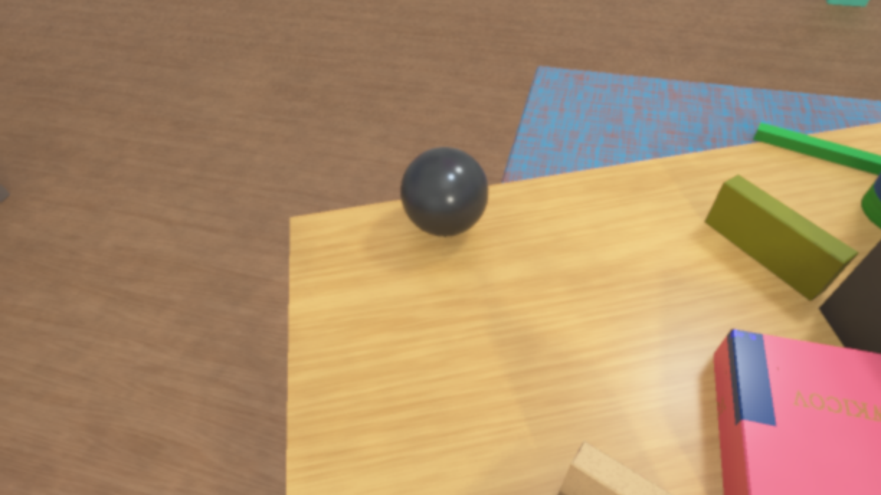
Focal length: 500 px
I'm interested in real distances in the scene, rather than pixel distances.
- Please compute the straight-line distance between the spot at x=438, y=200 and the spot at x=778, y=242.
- 201 mm.
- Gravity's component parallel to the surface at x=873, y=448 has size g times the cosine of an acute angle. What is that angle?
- 90°.
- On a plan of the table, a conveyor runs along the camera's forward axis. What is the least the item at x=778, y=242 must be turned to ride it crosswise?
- 59°.
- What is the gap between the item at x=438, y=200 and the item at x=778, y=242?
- 144 mm.
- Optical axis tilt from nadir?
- 42°.
